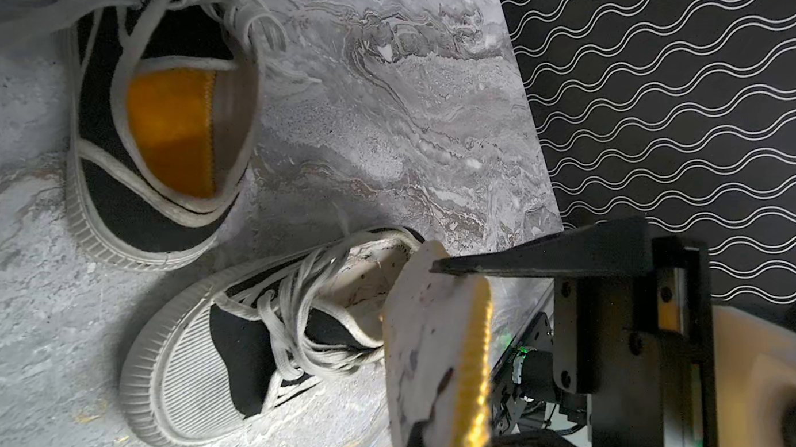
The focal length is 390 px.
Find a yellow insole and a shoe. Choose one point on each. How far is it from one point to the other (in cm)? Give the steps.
Yellow insole: at (169, 103), depth ≈ 23.5 cm
Shoe: at (276, 323), depth ≈ 24.7 cm
Difference across the image ≈ 14.2 cm
Depth difference = 24.7 − 23.5 = 1.2 cm
Straight-line distance = √(difference across the image² + depth difference²) = √(14.2² + 1.2²) = 14.3 cm
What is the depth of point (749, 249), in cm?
57.2
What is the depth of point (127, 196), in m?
0.198
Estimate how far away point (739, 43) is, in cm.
49.3
